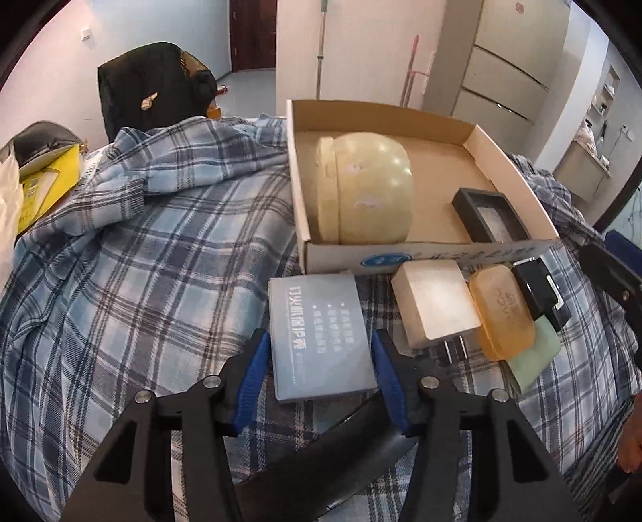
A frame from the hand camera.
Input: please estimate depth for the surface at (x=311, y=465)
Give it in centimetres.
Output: 8.8 cm
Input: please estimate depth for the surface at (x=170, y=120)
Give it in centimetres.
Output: 89.3 cm
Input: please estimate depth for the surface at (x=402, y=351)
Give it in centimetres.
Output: 13.3 cm
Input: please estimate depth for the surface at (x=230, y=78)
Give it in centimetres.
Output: 268.2 cm
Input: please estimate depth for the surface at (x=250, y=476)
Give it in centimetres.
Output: 8.5 cm
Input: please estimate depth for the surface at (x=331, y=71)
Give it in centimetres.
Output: 111.9 cm
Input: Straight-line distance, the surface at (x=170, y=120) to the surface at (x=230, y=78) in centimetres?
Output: 286.8 cm
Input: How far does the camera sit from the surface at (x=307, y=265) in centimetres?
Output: 13.8 cm
